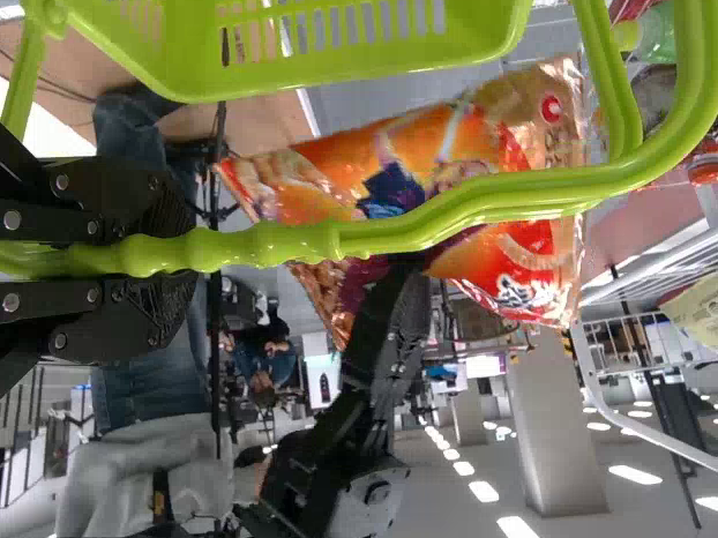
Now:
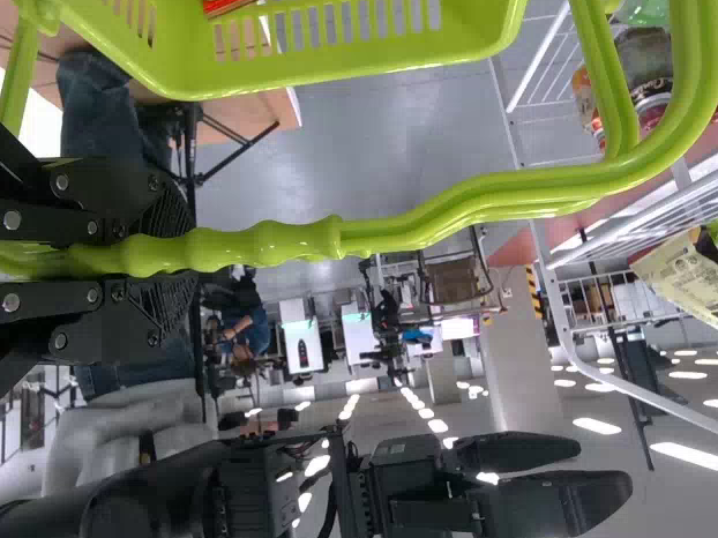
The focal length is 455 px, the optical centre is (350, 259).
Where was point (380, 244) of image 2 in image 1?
moved
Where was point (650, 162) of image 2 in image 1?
moved
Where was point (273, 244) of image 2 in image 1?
moved
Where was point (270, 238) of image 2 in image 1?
moved
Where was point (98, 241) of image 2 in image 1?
on the gripper
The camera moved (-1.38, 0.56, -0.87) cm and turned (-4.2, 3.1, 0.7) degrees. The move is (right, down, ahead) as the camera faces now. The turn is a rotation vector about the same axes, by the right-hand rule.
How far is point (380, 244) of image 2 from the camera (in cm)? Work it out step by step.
Same point in image 1: it moved, so can't triangulate
Depth by eye ~ 15.2 cm
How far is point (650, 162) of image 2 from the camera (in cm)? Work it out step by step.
Same point in image 1: it moved, so can't triangulate
Depth by eye ~ 14.2 cm
